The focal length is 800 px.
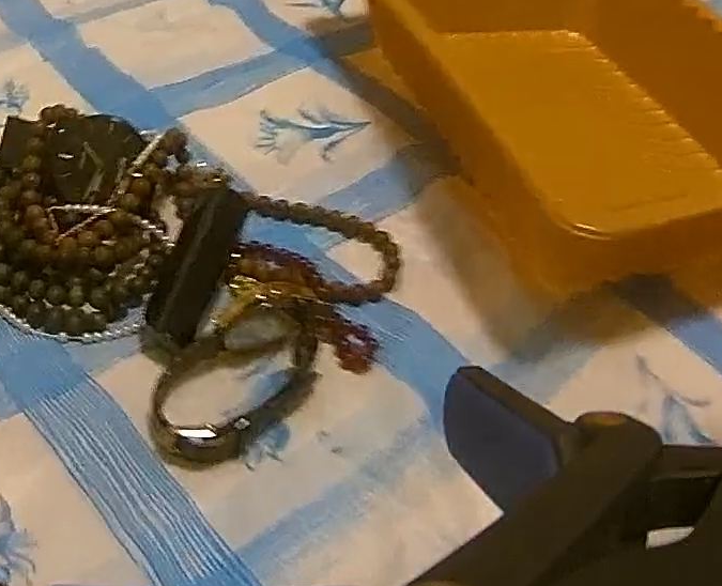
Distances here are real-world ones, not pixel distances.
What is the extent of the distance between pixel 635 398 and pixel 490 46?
264 mm

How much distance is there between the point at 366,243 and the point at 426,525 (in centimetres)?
13.3

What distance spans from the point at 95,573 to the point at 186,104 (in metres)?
0.251

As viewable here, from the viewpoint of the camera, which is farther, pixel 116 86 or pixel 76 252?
pixel 116 86

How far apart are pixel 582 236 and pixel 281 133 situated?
0.173 metres

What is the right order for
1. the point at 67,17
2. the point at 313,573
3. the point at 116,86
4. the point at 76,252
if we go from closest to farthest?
1. the point at 313,573
2. the point at 76,252
3. the point at 116,86
4. the point at 67,17

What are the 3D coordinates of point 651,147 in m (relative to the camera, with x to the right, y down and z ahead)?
(0.167, -0.076, 0.425)

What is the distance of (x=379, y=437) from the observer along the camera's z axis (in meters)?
0.271

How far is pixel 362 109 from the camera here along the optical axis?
407mm

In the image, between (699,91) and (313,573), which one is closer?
(313,573)

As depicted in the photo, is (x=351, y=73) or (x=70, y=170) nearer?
(x=70, y=170)

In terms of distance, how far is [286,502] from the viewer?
0.248 meters

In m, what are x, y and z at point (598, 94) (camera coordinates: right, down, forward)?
(0.146, -0.113, 0.456)

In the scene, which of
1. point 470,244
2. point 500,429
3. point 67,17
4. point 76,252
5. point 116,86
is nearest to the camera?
point 500,429

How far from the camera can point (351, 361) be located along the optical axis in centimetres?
29.0

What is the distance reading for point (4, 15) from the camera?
1.411ft

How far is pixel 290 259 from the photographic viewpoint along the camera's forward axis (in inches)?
12.60

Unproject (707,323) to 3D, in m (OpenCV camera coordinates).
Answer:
(0.156, 0.018, 0.333)

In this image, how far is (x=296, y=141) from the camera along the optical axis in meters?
0.383

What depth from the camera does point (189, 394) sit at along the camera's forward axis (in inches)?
10.67

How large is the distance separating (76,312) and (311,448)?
100 mm

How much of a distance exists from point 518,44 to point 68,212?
12.19 inches

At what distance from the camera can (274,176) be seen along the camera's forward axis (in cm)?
36.1
